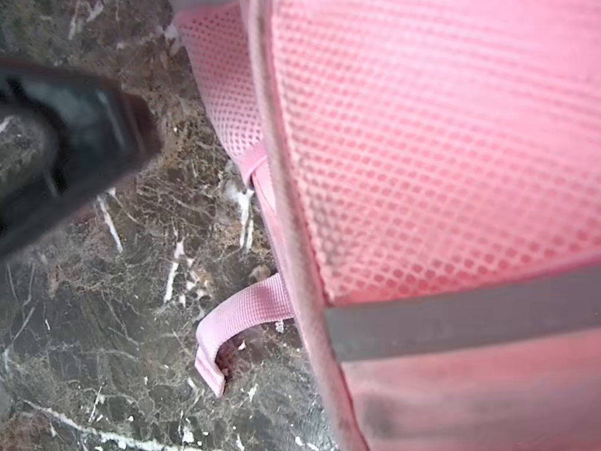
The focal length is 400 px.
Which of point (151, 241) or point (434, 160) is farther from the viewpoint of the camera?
point (151, 241)

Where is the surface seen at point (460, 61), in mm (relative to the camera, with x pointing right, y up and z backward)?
(27, 25, -66)

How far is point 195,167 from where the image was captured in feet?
0.855

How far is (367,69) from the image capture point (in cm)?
7.6

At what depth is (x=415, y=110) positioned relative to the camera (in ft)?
0.219

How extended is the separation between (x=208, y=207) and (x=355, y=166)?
19.2 centimetres

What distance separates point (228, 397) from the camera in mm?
233

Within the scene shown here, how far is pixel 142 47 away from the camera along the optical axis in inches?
11.69

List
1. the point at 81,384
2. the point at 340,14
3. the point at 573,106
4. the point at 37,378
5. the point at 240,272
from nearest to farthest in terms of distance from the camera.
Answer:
the point at 573,106
the point at 340,14
the point at 240,272
the point at 81,384
the point at 37,378

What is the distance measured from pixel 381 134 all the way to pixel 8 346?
426 millimetres

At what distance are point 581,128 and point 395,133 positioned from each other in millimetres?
29

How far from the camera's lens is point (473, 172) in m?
0.062

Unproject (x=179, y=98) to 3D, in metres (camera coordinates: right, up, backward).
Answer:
(-0.073, 0.072, -0.272)

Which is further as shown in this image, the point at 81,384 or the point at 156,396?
the point at 81,384

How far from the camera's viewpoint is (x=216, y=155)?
251 mm

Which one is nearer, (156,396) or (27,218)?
(27,218)

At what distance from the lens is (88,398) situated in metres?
0.310

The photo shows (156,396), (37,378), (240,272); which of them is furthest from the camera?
(37,378)

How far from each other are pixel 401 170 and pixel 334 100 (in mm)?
20

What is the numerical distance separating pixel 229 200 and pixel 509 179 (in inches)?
7.75

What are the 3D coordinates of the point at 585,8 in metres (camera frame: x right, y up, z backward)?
(0.046, 0.033, -0.061)

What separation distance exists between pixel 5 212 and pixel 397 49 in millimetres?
76

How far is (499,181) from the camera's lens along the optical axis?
0.197ft
